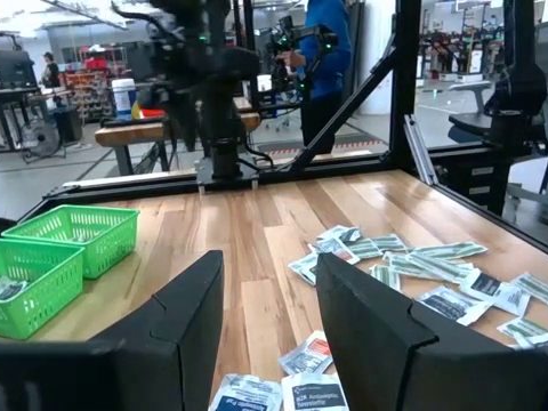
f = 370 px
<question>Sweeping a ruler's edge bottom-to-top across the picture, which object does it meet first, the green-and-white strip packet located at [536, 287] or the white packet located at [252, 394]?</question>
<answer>The white packet.</answer>
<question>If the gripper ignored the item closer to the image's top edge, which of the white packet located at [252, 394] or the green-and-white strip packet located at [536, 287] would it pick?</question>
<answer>The white packet.</answer>
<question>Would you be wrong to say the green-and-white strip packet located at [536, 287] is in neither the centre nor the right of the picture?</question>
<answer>Yes.</answer>
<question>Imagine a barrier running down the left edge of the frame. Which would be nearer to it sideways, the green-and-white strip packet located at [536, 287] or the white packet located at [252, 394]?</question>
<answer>The white packet.</answer>
